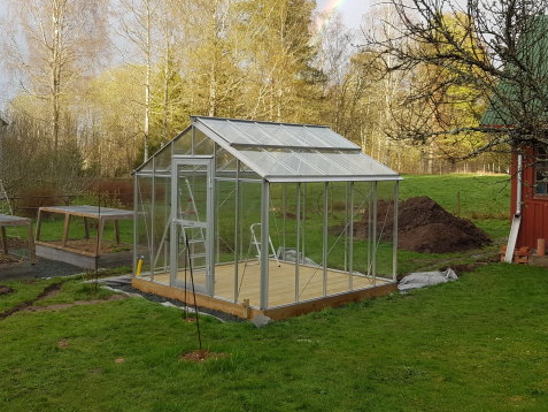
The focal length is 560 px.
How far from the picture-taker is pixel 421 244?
1604 centimetres

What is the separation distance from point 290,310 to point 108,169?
20.5 metres

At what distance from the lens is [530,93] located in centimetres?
545

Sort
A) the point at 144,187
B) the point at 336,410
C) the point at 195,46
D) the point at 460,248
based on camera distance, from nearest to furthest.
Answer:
1. the point at 336,410
2. the point at 144,187
3. the point at 460,248
4. the point at 195,46

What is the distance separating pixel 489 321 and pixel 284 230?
433cm

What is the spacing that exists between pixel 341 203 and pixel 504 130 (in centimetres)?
885

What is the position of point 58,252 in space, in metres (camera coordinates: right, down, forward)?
(-5.39, 1.16, 13.96)

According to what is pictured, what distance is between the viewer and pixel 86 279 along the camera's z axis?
11879 millimetres

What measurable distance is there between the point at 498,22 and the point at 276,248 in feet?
27.4

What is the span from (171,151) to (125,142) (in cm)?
1663

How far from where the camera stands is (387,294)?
36.0 ft

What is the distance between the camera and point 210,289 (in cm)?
972

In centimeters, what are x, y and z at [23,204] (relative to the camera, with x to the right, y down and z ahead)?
(-856, -6, 1901)

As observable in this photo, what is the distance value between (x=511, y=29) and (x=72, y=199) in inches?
689

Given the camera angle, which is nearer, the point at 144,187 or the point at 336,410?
the point at 336,410

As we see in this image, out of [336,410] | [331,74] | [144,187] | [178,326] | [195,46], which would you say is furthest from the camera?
[331,74]

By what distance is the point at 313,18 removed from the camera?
1257 inches

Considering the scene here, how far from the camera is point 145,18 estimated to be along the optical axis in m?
21.3

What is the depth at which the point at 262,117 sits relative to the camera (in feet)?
75.9

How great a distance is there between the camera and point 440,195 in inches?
990

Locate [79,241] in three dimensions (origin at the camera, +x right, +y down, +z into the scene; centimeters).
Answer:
(-512, 92, 1474)

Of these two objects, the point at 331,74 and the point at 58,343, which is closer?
the point at 58,343

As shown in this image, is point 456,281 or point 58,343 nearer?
point 58,343
